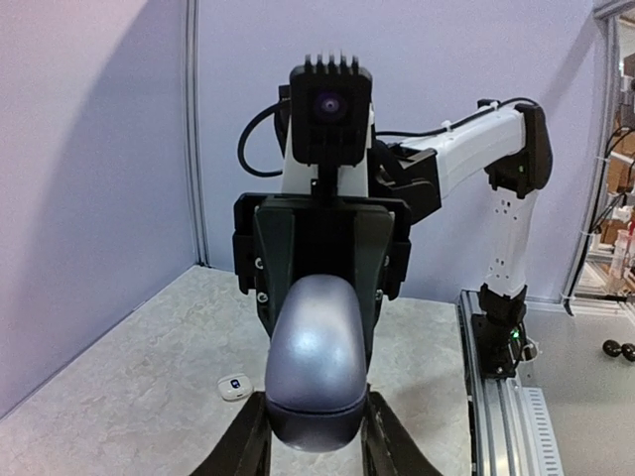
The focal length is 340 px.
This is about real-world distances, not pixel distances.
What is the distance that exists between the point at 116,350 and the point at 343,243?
0.594 meters

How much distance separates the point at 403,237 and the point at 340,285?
3.90 inches

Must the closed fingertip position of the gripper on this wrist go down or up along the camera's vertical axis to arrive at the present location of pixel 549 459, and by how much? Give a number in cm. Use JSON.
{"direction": "down", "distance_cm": 27.3}

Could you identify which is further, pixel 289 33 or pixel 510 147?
pixel 289 33

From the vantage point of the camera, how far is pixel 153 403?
0.451 meters

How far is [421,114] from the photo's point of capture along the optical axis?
26.97 inches

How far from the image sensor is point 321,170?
0.181 metres

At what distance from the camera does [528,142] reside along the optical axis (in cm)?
36.1

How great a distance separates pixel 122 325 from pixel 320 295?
2.300 ft

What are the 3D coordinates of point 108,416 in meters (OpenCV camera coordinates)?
(-0.322, 0.287, 0.406)

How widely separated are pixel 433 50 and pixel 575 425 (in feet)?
2.529

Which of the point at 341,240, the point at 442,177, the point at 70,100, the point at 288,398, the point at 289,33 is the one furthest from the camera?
the point at 289,33

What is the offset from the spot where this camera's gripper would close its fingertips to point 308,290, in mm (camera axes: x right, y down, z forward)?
(-2, -36, 5)

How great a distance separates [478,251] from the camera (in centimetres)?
75.6

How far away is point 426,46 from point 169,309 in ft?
2.677

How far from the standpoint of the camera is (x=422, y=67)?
25.50 inches

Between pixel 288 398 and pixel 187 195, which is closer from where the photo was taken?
pixel 288 398

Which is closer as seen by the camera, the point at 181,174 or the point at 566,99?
the point at 566,99

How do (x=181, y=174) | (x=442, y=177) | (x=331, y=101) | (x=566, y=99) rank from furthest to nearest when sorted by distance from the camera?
(x=181, y=174)
(x=566, y=99)
(x=442, y=177)
(x=331, y=101)

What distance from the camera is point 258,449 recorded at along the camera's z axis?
7.7 centimetres

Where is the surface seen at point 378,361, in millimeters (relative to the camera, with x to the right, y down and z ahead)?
(114, 231, 572)

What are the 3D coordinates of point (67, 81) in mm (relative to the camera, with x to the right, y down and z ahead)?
(-446, -273, 455)

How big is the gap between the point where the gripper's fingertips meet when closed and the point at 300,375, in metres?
0.026

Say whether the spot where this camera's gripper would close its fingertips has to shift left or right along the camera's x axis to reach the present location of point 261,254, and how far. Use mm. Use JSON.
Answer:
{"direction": "left", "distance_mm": 24}

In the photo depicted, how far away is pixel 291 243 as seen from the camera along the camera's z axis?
152 millimetres

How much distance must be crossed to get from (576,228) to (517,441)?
537 mm

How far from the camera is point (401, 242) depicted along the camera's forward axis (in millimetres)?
193
